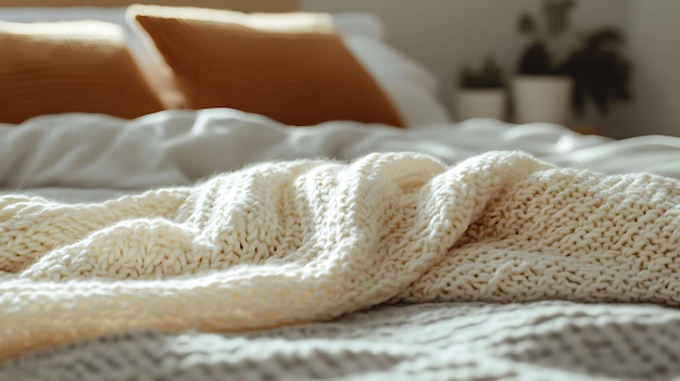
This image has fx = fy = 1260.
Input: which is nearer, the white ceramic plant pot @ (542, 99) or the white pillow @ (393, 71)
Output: The white pillow
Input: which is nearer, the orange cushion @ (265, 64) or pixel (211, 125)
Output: Pixel (211, 125)
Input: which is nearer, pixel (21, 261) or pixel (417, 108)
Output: Pixel (21, 261)
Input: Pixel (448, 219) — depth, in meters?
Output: 1.53 m
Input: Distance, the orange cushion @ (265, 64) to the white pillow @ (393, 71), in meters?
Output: 0.36 m
